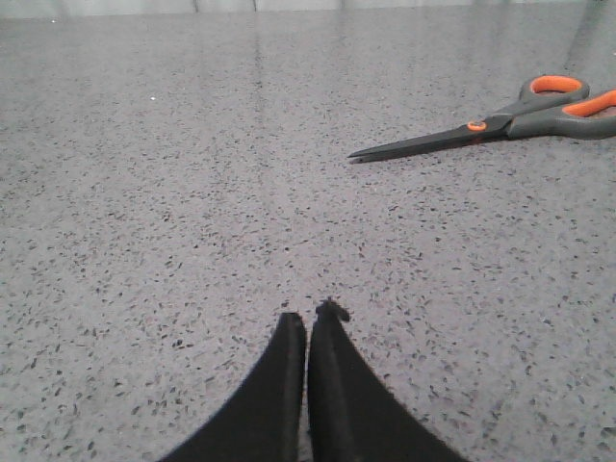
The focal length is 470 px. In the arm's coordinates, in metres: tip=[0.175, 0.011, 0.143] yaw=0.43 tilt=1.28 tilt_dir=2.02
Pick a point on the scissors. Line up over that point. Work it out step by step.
Scissors: at (552, 106)
Going straight down, the gripper lands at: (312, 435)
Gap right in the picture: about 0.155 m
Gap up in the picture: about 0.209 m
Picture right, in the arm's axes = (cos(yaw), sin(yaw)) = (cos(0.43), sin(0.43)) = (0.909, 0.417)
Picture up, in the arm's axes = (-sin(yaw), cos(yaw)) = (-0.417, 0.909)
Move = gap right * picture right + gap up * picture up = 0.155 * (0.909, 0.417) + 0.209 * (-0.417, 0.909) = (0.054, 0.255) m
Target = tip + move = (0.175, 0.011) + (0.054, 0.255) = (0.229, 0.266) m
Length of the move = sqrt(0.054^2 + 0.255^2) = 0.261 m
Lined up to begin with (within 0.02 m)? 0.261 >= 0.02, so no
